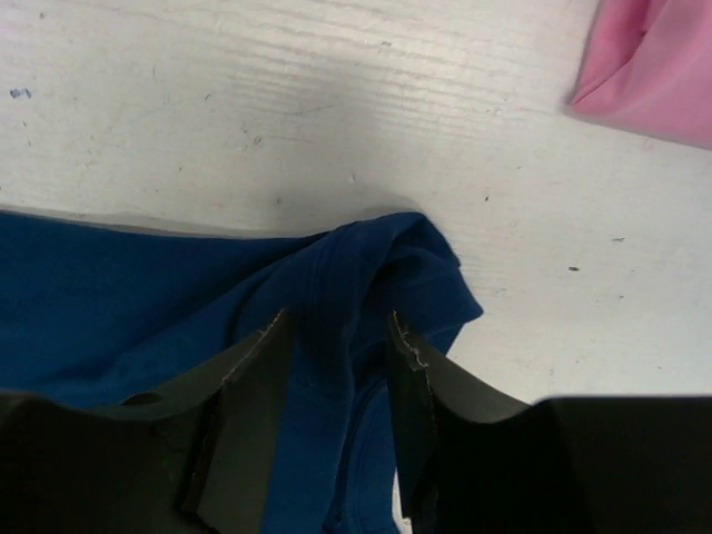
Checking pixel column 254, row 436 against pixel column 473, row 53, the farther from the camera turns out to be pixel column 473, row 53.
Looking through the camera, the pink t-shirt @ column 656, row 67 is about thirteen centimetres away.
From the look of it, pixel column 554, row 344 is twenty centimetres from the camera.
